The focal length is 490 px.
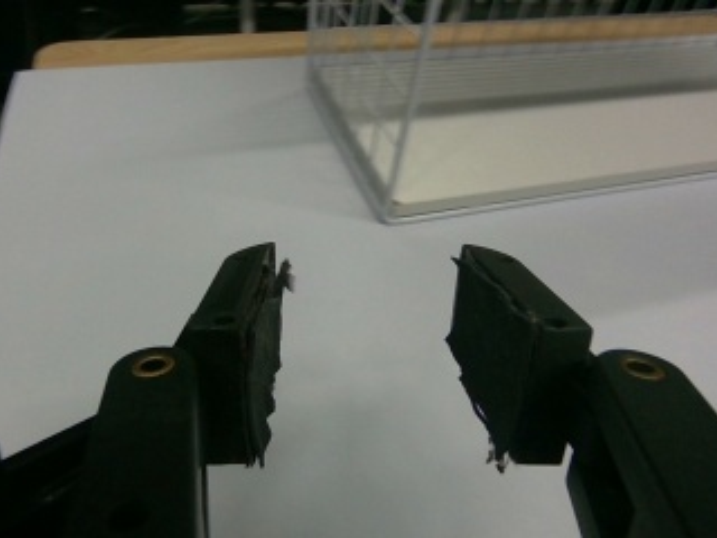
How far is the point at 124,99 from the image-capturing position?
0.327 meters

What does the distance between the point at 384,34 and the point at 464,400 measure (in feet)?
1.085

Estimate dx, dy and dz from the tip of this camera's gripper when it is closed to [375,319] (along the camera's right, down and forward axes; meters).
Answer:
(0.006, 0.016, 0.111)

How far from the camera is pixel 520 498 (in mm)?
178

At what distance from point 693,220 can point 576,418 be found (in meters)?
0.286

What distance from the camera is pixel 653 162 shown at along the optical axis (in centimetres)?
32.0

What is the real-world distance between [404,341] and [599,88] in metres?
0.282

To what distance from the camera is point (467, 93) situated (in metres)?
0.349

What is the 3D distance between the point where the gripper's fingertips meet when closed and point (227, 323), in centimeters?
4.4

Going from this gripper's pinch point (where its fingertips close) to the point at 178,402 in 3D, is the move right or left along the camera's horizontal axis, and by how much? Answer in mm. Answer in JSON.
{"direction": "left", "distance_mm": 25}

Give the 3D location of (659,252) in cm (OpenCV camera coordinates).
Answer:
(16.7, -0.9, 28.2)

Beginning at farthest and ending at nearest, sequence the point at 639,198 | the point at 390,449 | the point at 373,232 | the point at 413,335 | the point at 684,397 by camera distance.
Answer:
the point at 639,198
the point at 373,232
the point at 413,335
the point at 390,449
the point at 684,397

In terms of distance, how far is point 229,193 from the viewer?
273mm

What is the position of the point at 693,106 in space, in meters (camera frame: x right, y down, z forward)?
(0.248, -0.120, 0.377)

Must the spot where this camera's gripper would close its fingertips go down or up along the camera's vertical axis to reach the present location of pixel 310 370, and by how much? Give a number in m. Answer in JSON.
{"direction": "down", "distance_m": 0.035}

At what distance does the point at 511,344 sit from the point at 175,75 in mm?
355

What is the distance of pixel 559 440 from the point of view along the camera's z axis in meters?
0.083

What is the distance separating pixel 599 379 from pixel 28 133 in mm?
342

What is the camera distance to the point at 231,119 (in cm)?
32.3

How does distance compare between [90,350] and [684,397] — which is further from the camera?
[90,350]

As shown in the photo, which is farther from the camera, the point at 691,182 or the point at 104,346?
the point at 691,182

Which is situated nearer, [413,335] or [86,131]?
[413,335]

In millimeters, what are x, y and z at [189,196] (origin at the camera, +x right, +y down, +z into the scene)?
(-96, -41, 268)

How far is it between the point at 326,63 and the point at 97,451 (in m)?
0.342

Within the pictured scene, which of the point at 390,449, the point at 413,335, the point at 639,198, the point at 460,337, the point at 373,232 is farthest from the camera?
the point at 639,198

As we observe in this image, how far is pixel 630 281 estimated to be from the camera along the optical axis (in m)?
0.263

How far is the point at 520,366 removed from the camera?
0.265 feet
